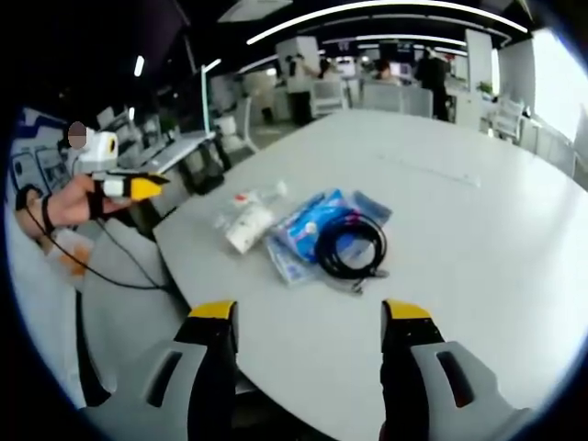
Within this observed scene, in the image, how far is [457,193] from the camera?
0.34 metres

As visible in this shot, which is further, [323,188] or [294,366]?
[323,188]

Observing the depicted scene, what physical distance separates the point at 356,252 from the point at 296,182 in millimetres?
262

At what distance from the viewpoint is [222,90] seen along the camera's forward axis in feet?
11.43

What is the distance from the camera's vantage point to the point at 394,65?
7.376 ft

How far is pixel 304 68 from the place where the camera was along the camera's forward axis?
8.516 feet

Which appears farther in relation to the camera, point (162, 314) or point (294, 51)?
point (294, 51)

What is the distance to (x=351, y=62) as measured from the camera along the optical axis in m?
2.58

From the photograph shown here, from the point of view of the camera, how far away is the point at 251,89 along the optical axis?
361.6cm

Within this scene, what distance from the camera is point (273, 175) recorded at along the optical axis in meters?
0.54

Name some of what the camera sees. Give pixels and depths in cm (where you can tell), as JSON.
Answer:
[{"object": "black cable", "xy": [350, 243]}, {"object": "water bottle", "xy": [246, 200]}, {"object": "blue plastic packet", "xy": [308, 230], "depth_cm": 30.2}]

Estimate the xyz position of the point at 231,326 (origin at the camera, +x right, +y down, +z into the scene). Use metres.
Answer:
(-0.034, 0.052, 0.077)

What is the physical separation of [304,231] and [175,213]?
1.446 feet

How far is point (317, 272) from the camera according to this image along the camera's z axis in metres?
0.27

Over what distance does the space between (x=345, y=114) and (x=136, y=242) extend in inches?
42.59

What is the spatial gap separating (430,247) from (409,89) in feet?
3.35

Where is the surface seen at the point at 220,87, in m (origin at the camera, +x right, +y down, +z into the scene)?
(-1.883, -2.893, 3.422)

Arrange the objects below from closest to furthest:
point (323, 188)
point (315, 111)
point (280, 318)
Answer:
1. point (280, 318)
2. point (323, 188)
3. point (315, 111)
